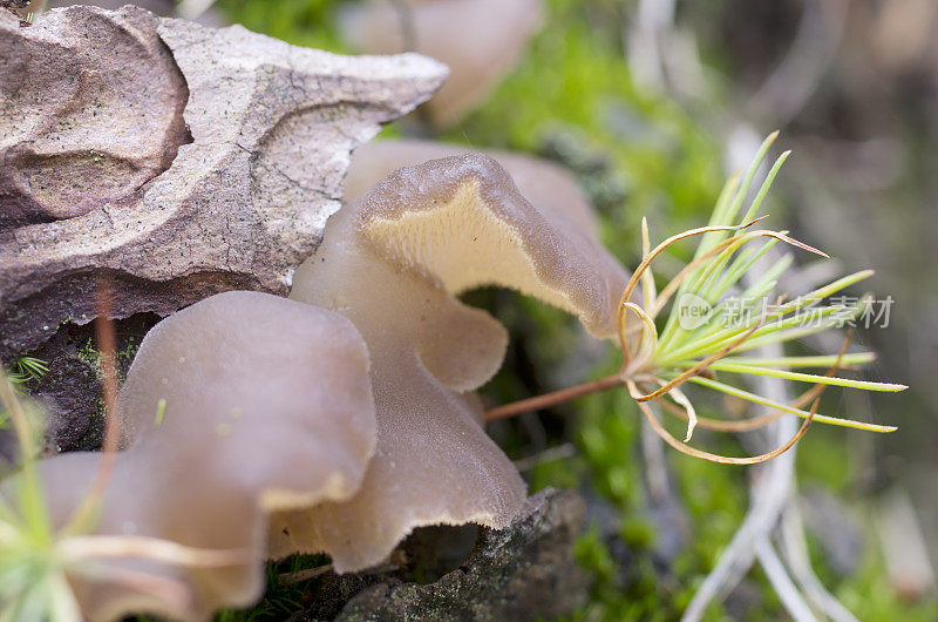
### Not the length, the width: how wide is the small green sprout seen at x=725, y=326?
27 mm

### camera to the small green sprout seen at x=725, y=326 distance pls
103 mm

